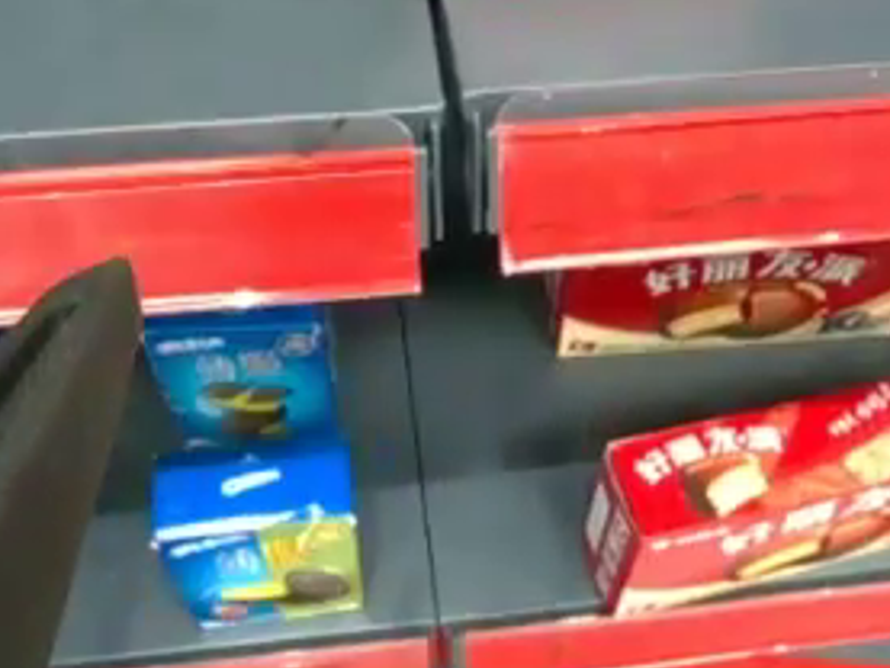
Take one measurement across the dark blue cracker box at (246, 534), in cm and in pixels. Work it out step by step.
Actual size ≈ 10.0 cm
Endpoints: (155, 545), (353, 522)
Size in pixels = √((353 - 155)² + (545 - 522)²) = 199 px
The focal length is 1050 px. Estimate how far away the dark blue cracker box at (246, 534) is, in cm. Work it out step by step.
Depth = focal length · actual size / size in pixels = 1050 · 10.0 / 199 = 52.8 cm
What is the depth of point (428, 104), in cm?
27.0
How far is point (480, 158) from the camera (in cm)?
27.8
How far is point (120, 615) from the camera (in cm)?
63.2
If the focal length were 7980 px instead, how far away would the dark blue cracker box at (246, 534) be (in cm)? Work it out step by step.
Depth = focal length · actual size / size in pixels = 7980 · 10.0 / 199 = 401.0 cm
